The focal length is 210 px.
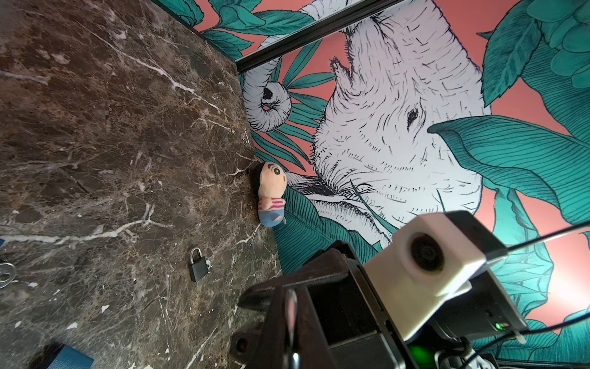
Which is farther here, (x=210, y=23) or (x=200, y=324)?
(x=210, y=23)

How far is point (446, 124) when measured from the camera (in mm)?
566

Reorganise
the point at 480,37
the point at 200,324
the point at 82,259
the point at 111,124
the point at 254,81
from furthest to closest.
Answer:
the point at 254,81
the point at 480,37
the point at 200,324
the point at 111,124
the point at 82,259

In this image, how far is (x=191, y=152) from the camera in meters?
0.411

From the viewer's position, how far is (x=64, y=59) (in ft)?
0.813

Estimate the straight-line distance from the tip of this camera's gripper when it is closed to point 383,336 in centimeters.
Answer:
8.1

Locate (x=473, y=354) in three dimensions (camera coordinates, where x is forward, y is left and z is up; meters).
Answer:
(0.192, -0.172, -0.153)

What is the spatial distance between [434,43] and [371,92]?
0.620ft

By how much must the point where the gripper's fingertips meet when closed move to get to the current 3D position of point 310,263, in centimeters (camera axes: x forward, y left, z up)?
(5.5, -1.7, -0.7)

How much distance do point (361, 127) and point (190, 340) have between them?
2.050ft

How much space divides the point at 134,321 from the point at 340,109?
648 millimetres

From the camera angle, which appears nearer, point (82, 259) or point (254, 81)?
point (82, 259)

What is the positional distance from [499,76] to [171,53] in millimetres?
773

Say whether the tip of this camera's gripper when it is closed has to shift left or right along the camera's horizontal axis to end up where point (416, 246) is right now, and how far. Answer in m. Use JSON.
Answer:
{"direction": "right", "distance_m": 0.074}

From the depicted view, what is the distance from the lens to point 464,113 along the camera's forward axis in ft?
1.806

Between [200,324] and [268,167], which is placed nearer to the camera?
[200,324]

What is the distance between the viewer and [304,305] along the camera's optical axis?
78 millimetres

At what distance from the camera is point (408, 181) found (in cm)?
60.8

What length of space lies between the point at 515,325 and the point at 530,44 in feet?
2.206

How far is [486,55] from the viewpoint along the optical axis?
526mm

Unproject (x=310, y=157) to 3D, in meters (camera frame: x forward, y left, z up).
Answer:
(0.696, -0.073, 0.063)

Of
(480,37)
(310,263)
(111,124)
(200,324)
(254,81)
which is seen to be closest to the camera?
(310,263)

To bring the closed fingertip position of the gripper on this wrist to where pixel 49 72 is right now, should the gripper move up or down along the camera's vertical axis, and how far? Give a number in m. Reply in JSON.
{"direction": "up", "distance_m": 0.161}

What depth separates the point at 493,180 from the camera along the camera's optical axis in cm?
54.0

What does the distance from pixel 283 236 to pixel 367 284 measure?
60.9cm

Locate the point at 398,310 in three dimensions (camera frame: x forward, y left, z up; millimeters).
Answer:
(143, -76, -86)

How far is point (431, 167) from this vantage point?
0.585 metres
